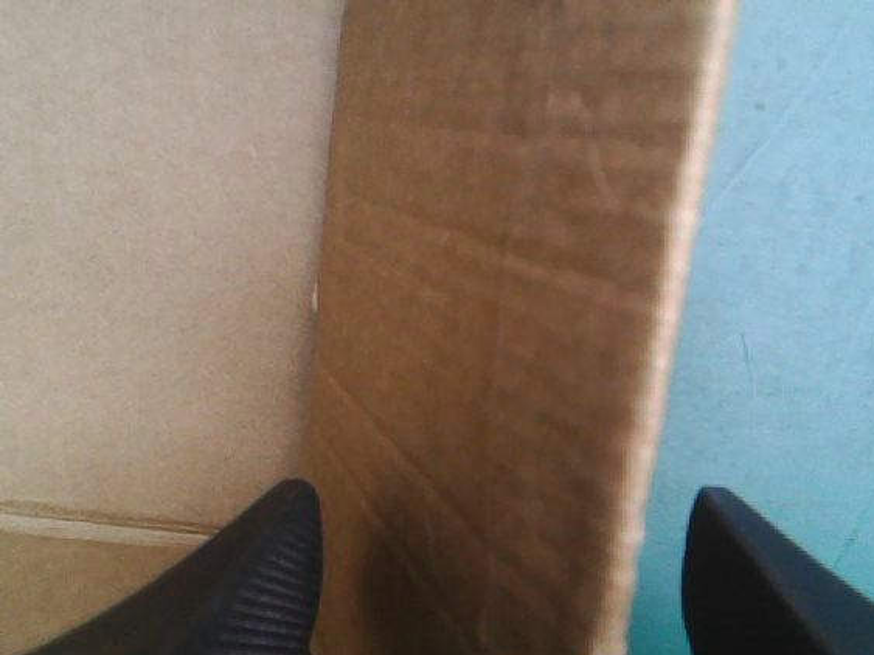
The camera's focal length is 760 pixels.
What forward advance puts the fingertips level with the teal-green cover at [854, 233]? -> 6.5cm or so.
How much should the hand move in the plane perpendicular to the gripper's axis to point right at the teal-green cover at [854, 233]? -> 7.8cm to the right and 3.4cm up should do it.
